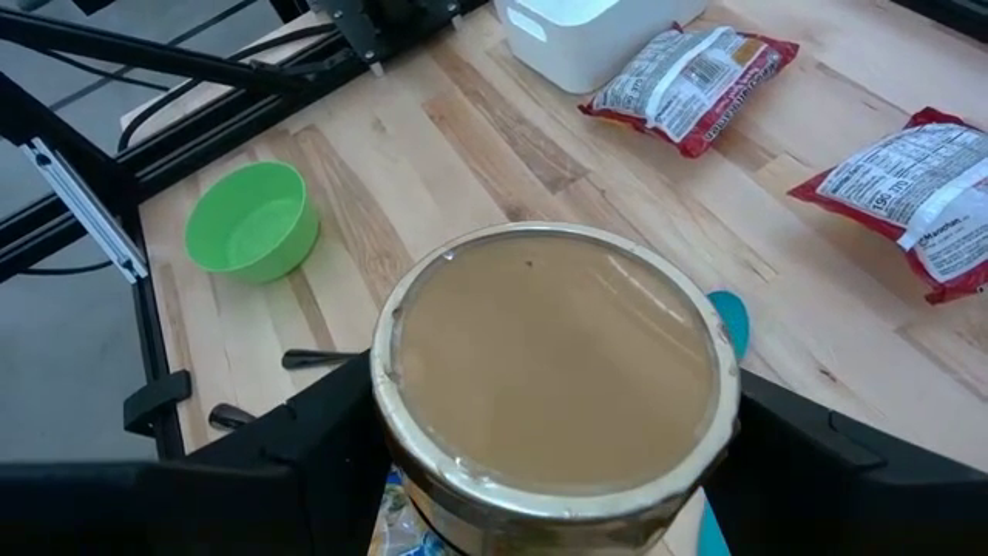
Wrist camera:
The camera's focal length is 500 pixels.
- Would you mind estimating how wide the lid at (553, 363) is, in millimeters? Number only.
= 59
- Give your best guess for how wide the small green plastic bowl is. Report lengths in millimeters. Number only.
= 114
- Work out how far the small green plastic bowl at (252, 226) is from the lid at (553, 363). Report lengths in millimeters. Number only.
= 482
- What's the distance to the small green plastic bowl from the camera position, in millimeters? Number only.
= 490
